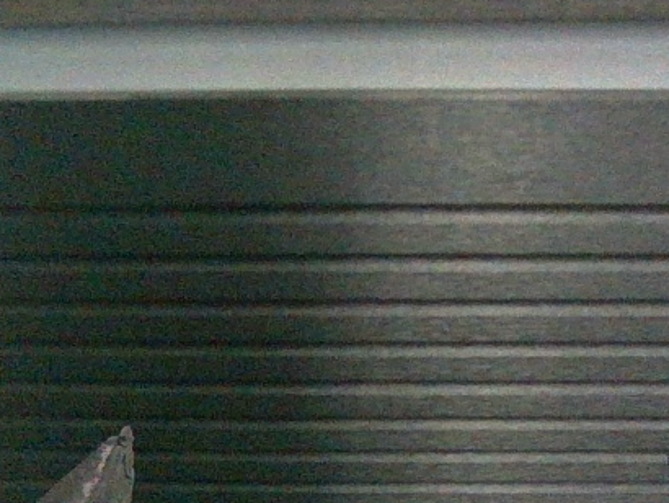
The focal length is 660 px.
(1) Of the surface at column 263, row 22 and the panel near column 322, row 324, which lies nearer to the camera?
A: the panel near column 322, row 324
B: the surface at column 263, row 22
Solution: B
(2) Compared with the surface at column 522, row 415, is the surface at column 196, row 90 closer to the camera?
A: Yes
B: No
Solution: A
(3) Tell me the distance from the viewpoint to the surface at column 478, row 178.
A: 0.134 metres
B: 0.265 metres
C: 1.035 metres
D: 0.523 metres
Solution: B
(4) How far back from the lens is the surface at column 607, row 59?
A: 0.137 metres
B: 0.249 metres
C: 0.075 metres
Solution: B
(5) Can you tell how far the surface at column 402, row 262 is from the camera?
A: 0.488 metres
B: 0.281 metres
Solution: B
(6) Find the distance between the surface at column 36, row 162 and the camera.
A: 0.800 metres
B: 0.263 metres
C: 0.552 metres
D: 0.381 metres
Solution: B
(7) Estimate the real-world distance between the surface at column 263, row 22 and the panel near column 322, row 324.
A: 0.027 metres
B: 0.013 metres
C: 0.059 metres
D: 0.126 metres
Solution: D
